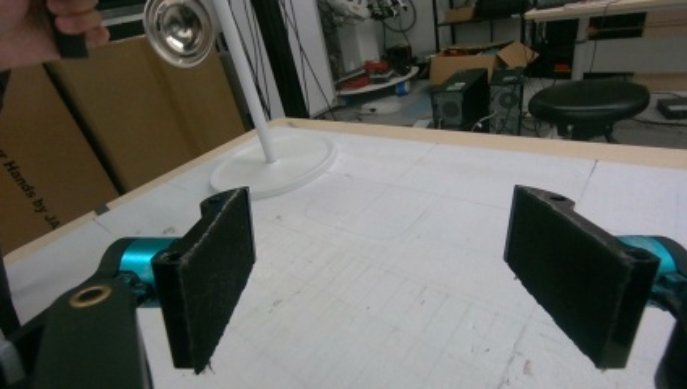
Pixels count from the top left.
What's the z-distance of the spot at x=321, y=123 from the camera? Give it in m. 0.78 m
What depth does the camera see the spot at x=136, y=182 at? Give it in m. 1.76 m
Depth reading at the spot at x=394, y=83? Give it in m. 3.06 m
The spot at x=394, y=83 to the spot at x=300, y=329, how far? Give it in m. 3.01 m
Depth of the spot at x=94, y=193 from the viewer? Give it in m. 1.70 m
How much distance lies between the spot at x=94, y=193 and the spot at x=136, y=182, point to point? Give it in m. 0.19 m
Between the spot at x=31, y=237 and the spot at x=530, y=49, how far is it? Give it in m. 3.26 m
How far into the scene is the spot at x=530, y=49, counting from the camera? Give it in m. 2.64 m
